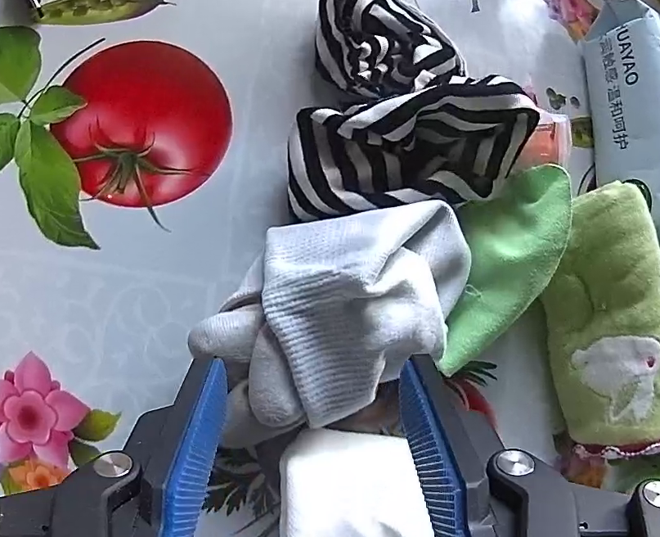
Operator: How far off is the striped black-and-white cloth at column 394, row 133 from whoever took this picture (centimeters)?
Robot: 15.8 centimeters
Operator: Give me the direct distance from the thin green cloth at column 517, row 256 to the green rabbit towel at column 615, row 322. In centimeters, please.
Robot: 6.0 centimeters
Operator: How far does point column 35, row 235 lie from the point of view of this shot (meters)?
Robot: 0.155 meters
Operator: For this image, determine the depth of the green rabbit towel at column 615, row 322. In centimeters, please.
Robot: 18.2 centimeters
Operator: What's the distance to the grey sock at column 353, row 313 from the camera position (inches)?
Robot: 5.6 inches
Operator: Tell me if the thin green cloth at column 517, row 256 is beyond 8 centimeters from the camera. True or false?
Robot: true
